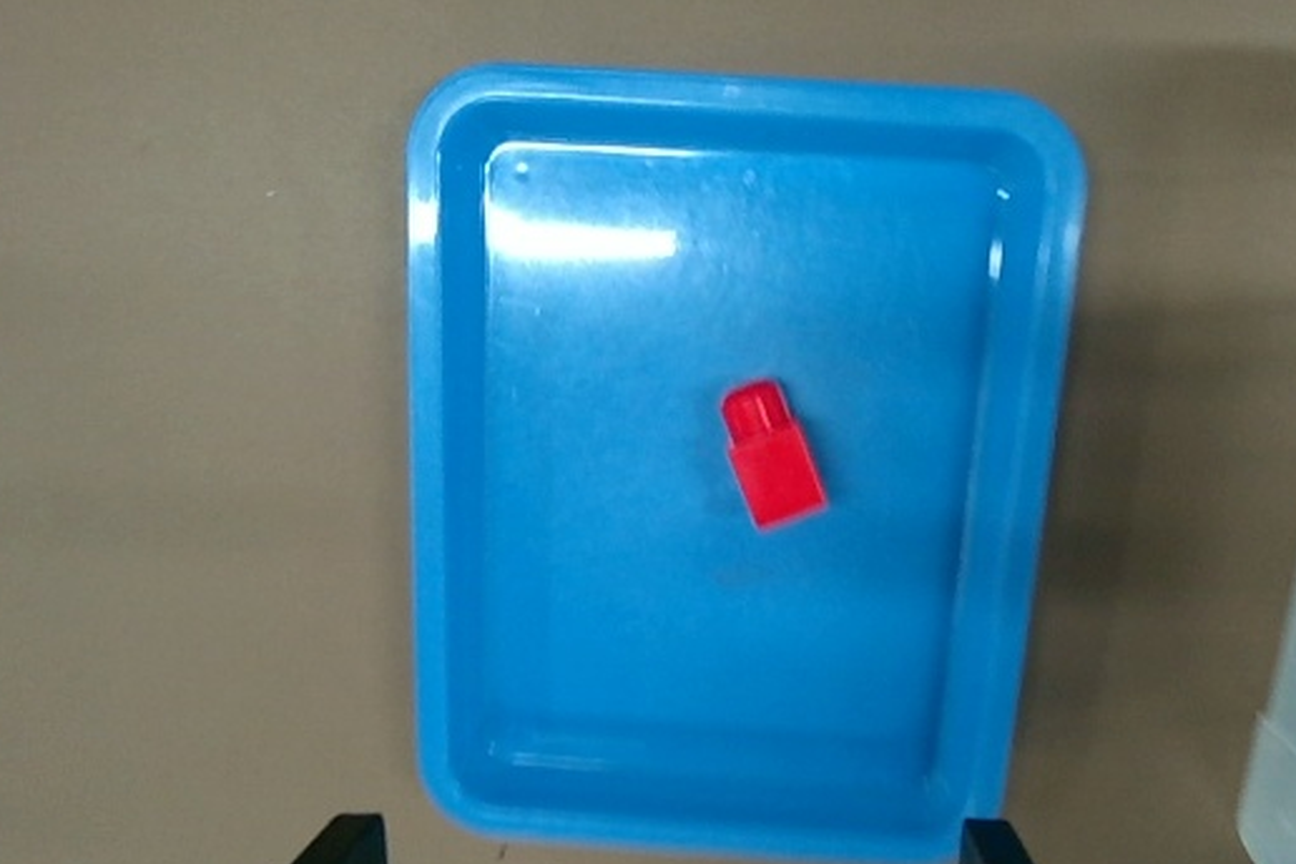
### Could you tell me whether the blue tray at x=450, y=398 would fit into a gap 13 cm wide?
No

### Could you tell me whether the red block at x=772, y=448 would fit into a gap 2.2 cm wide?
No

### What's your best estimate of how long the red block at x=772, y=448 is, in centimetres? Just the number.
5.9

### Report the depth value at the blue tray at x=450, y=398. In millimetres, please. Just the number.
405

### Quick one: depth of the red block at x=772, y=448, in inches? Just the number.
15.4

